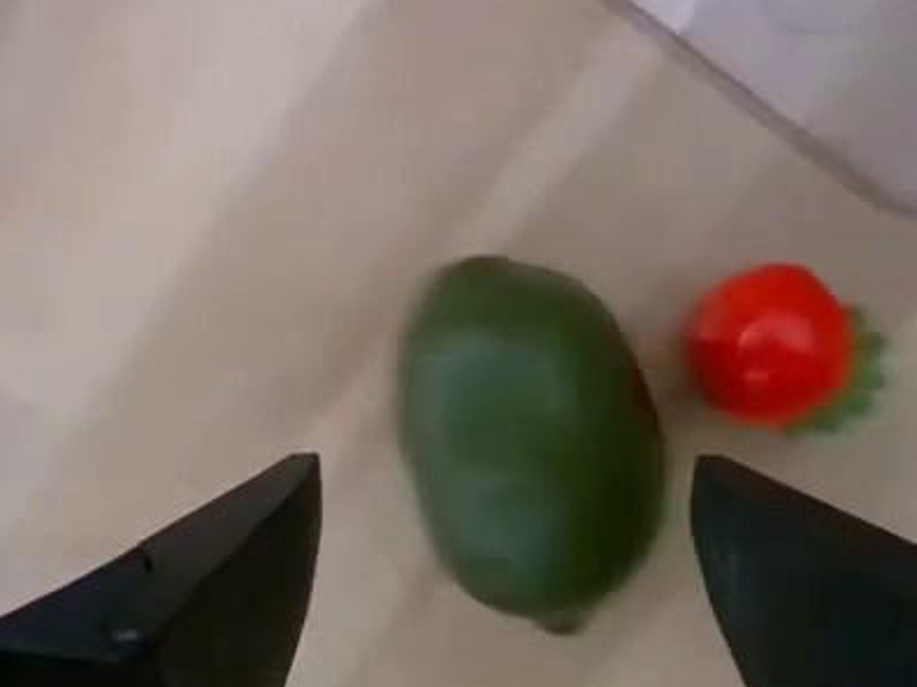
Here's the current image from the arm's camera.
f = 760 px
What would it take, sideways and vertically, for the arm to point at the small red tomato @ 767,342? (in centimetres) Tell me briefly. Slide 5.4 centimetres to the right and 0.7 centimetres up.
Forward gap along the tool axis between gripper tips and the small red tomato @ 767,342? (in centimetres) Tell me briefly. 4.2 centimetres more.
